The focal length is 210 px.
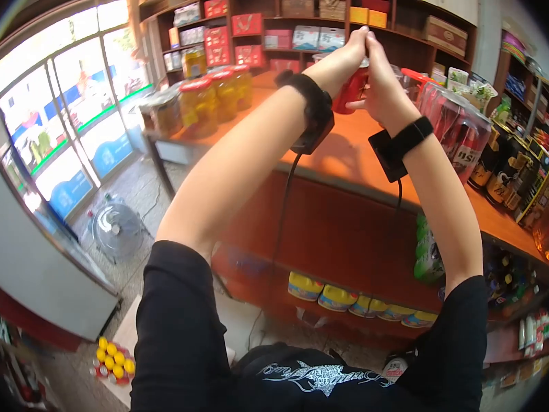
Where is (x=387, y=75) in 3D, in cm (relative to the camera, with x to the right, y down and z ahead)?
(12.5, -14.4, 17.6)

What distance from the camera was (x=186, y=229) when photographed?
0.173 m

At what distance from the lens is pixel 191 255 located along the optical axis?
16.9 cm

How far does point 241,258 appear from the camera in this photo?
3.377 ft

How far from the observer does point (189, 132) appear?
17.05 inches

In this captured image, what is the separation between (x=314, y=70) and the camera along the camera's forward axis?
7.04 inches

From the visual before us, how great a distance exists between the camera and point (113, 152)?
2.307 meters

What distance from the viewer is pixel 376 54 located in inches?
7.04

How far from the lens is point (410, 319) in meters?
0.706

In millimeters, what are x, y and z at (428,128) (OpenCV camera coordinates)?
(168, -84, 172)

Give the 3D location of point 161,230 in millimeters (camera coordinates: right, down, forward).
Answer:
(-109, 23, 181)

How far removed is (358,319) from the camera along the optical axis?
1.014 m

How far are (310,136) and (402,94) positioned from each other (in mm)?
120
